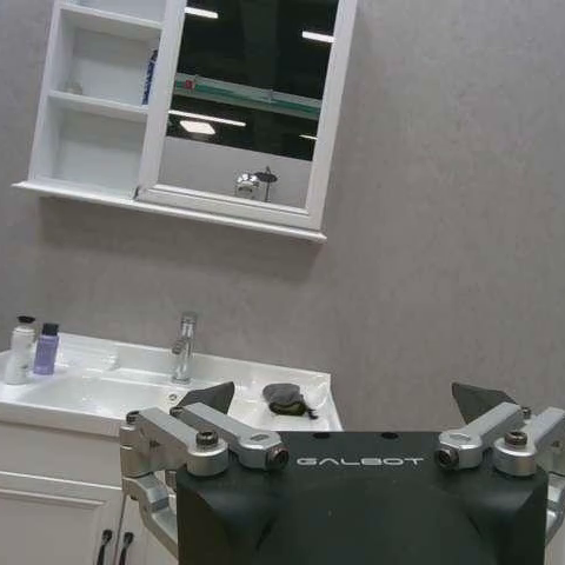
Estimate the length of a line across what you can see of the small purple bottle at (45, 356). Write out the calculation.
Physical span ≈ 12.0 cm
Edge pixels: (42, 375), (51, 323)
Apparent span = √((51 - 42)² + (375 - 323)²) = 53 px
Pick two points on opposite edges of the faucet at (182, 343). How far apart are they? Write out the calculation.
Physical span ≈ 18.7 cm
Edge pixels: (178, 383), (186, 312)
Apparent span = √((186 - 178)² + (383 - 312)²) = 71 px
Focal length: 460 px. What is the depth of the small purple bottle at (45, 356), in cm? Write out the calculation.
Depth = focal length · physical span / apparent span = 460 · 12.0 / 53 = 104.2 cm
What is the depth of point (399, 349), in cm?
126.5
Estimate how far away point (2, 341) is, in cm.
120.9
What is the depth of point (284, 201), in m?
1.17
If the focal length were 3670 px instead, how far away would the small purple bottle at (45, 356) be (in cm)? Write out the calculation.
Depth = focal length · physical span / apparent span = 3670 · 12.0 / 53 = 830.9 cm
